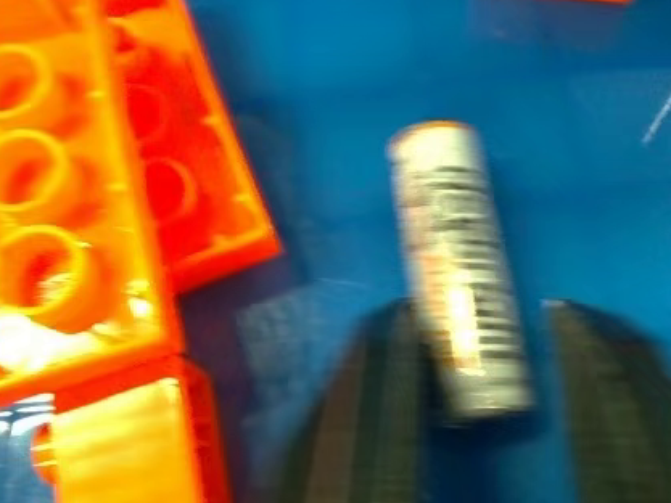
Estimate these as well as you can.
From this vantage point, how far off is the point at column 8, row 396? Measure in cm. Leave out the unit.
8.6

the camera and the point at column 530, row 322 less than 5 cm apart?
No

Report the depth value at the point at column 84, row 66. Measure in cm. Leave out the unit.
10.2

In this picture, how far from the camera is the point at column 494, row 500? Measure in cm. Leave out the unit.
9.2

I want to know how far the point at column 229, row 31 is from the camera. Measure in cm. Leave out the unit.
12.8

